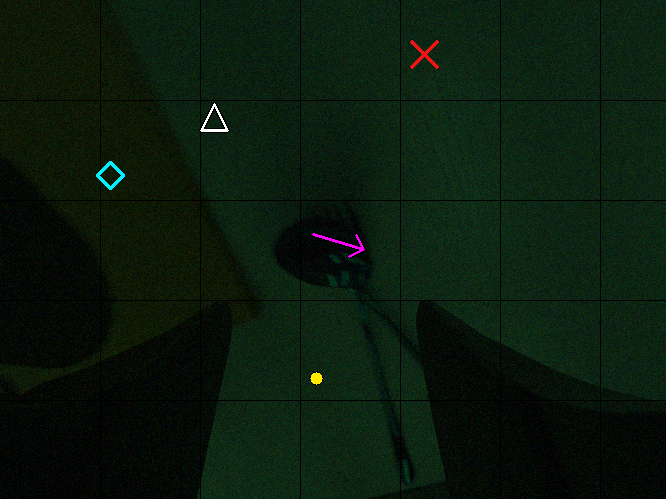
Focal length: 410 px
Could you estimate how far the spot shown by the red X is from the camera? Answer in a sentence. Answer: From the lens, the spot shown by the red X is about 17.1 cm away.
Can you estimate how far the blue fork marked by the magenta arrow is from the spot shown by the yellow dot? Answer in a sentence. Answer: The distance separating the spot shown by the yellow dot and the blue fork marked by the magenta arrow is roughly 9.4 cm.
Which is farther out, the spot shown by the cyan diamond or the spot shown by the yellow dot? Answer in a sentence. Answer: For the spot shown by the cyan diamond versus the spot shown by the yellow dot, the deeper object is the spot shown by the yellow dot.
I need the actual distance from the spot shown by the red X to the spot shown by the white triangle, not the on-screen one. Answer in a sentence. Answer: The direct distance between the spot shown by the red X and the spot shown by the white triangle works out to 9.6 cm.
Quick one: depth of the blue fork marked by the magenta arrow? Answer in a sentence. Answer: From the viewpoint of this photo, the blue fork marked by the magenta arrow is 19.9 cm away.
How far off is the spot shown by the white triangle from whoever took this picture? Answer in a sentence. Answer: The camera sees the spot shown by the white triangle at a depth of 18.4 cm.
